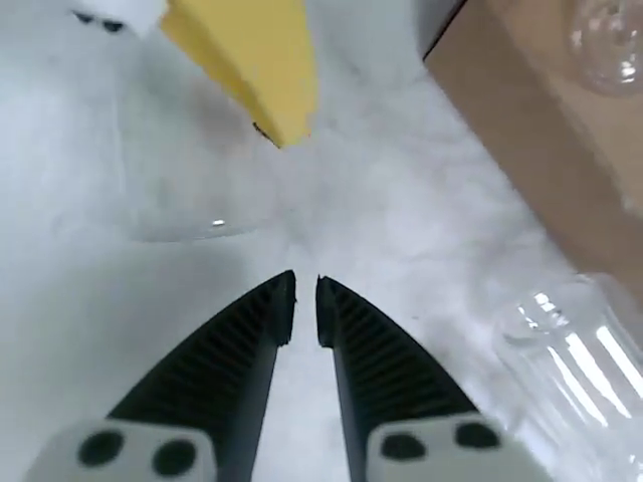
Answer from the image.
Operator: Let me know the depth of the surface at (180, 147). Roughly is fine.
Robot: 15 centimeters.
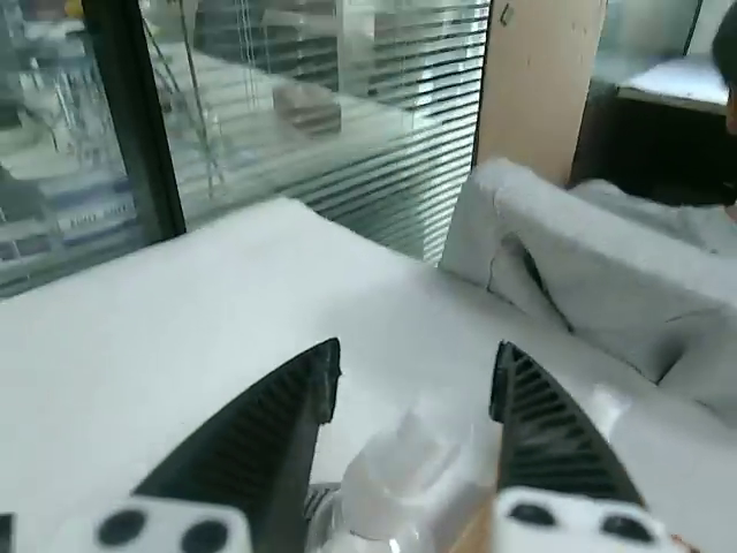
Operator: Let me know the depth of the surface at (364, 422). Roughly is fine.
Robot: 42 centimeters.
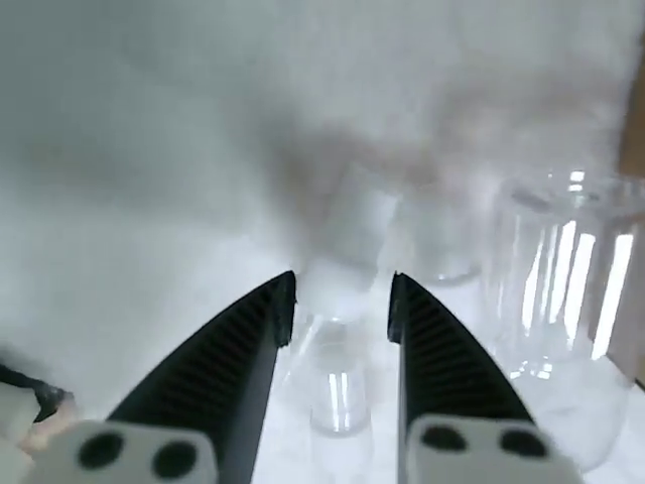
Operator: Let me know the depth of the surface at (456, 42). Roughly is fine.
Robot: 12 centimeters.
